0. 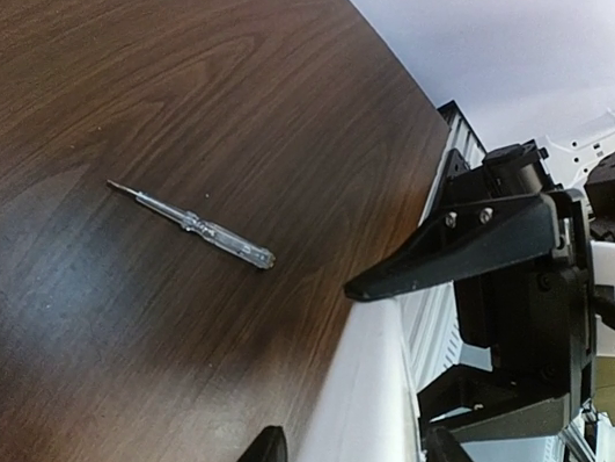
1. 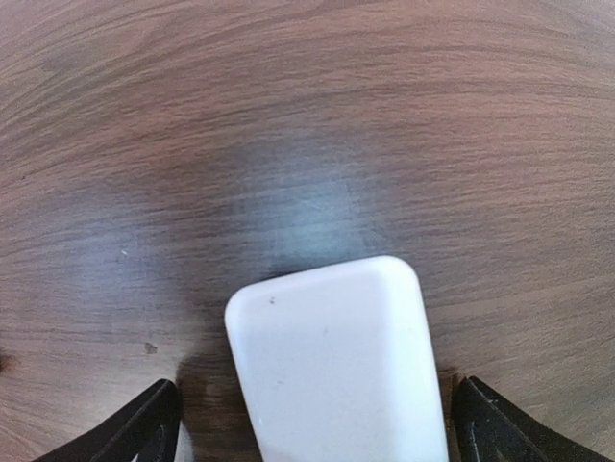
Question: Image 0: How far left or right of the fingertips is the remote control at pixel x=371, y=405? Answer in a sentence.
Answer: Centering the tool tip on the remote control at pixel x=371, y=405 calls for a sideways translation of 0.4 cm to the right.

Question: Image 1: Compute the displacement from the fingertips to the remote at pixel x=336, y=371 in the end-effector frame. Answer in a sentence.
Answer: For the jaws to reach the remote at pixel x=336, y=371, they need to travel 0.5 cm to the right, 2.3 cm up and 0.6 cm back.

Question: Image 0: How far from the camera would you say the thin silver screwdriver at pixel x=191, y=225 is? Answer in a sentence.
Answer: The range from the camera to the thin silver screwdriver at pixel x=191, y=225 is 25.0 cm.

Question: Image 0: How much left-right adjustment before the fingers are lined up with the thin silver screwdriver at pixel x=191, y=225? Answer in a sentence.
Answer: The lateral move that lines the hand up with the thin silver screwdriver at pixel x=191, y=225 is 11.2 cm to the left.

